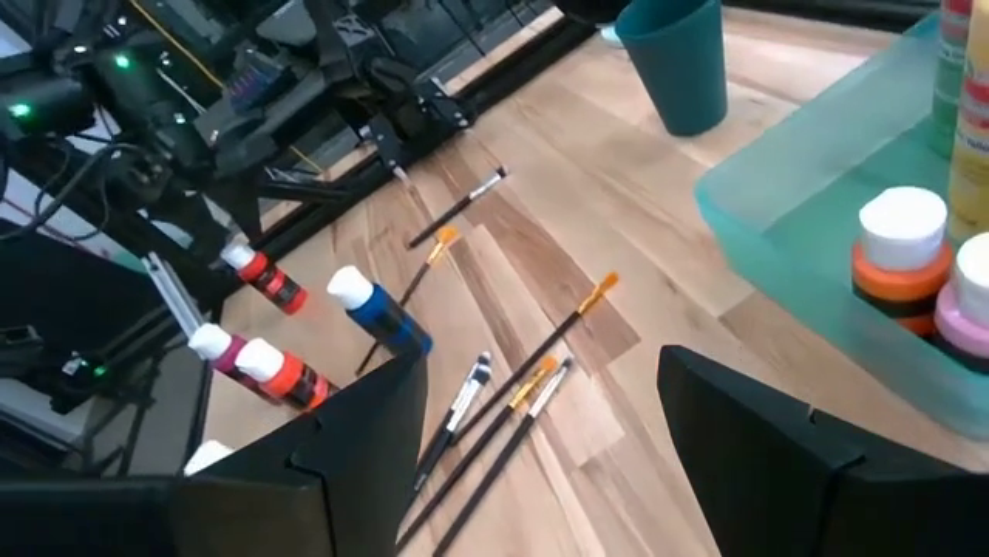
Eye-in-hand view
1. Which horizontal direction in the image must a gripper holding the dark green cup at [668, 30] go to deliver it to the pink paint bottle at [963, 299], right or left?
right
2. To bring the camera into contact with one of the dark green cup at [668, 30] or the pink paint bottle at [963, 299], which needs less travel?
the pink paint bottle
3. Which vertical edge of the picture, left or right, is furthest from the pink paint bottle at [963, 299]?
left
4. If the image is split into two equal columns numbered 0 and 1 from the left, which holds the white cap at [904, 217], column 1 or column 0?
column 1
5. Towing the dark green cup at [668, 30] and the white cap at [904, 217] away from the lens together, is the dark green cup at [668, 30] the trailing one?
no
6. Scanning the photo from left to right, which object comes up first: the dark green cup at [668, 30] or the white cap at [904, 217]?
the dark green cup
